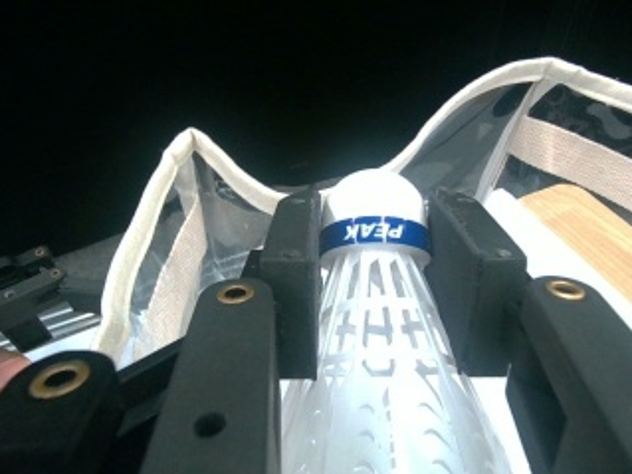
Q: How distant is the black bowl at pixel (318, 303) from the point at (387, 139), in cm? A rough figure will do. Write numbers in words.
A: can't see any black bowl
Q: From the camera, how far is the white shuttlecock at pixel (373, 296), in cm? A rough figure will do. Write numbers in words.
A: nine centimetres
